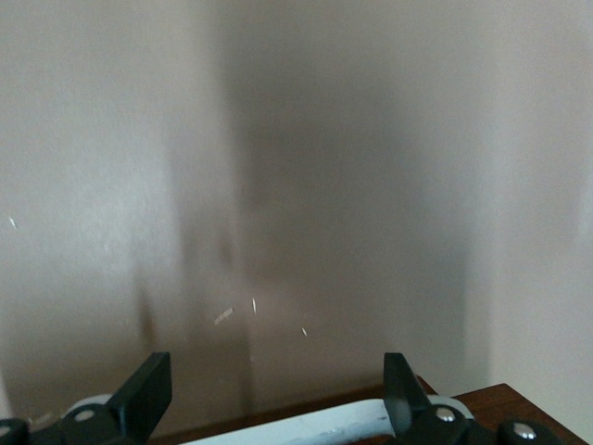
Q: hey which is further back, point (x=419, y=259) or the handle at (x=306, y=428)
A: Point (x=419, y=259).
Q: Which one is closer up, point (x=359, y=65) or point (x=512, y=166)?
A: Point (x=359, y=65).
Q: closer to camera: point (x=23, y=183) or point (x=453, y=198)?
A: Point (x=23, y=183).
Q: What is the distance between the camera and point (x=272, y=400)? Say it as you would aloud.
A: Eleven inches.
